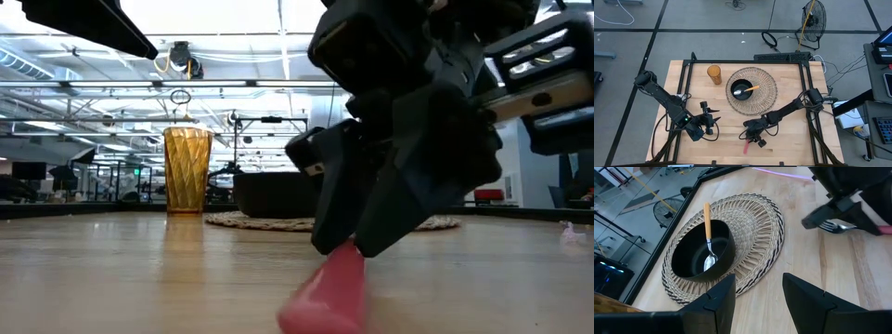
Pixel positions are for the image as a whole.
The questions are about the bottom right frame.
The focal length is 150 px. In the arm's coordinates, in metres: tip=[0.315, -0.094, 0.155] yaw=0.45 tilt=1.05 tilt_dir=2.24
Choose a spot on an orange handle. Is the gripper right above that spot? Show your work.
Orange handle: at (707, 222)
Where the gripper would land: (789, 326)
Offset right in the picture ≈ -0.145 m
Offset up in the picture ≈ 0.230 m
Picture right, in the arm's axes = (cos(yaw), sin(yaw)) = (cos(0.45), sin(0.45)) = (0.900, 0.435)
Picture up, in the arm's axes = (-sin(yaw), cos(yaw)) = (-0.435, 0.900)
Move = offset right * picture right + offset up * picture up = -0.145 * (0.900, 0.435) + 0.230 * (-0.435, 0.900) = (-0.231, 0.144) m
Goal = tip + move = (0.315, -0.094) + (-0.231, 0.144) = (0.084, 0.050) m
Distance to move = sqrt((-0.231)^2 + 0.144^2) = 0.272 m
Lined up (within 0.02 m)? 0.272 >= 0.02, so no
